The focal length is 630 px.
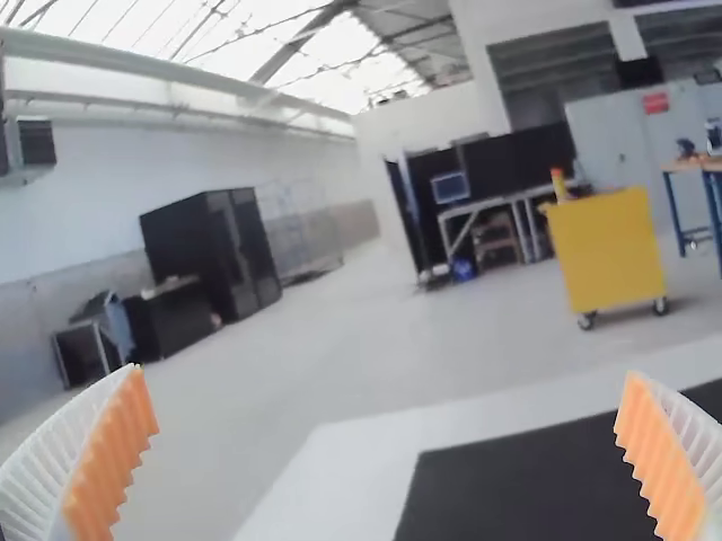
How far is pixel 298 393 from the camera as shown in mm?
3946

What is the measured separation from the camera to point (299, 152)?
28.936 feet

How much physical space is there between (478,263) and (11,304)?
4.498 metres

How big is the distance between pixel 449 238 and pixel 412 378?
8.232 ft

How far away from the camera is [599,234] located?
3.344m

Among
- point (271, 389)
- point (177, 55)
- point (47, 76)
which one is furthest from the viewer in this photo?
point (177, 55)

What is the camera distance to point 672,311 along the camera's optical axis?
329.2cm

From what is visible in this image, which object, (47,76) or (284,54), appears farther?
(284,54)

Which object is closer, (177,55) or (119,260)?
(119,260)

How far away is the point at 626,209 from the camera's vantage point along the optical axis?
3.254 m

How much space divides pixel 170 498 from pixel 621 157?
5.008 m

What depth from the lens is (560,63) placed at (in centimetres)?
606.3

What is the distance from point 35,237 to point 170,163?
226.5 cm

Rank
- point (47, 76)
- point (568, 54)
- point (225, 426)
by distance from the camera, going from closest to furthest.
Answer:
1. point (225, 426)
2. point (47, 76)
3. point (568, 54)

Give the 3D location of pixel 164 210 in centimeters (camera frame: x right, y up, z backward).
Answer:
(-248.9, 79.3, -646.8)

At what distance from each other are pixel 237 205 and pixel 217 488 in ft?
15.254

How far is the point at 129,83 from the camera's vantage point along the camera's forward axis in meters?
6.294

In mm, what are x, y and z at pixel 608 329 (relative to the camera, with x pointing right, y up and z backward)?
(1262, -275, -3385)

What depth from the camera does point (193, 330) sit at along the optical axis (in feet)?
20.641

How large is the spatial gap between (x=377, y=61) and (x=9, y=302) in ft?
19.074

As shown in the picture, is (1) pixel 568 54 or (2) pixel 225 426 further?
(1) pixel 568 54

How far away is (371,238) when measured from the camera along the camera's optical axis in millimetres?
9037

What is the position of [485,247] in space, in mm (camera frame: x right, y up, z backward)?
(903, 322, -5785)
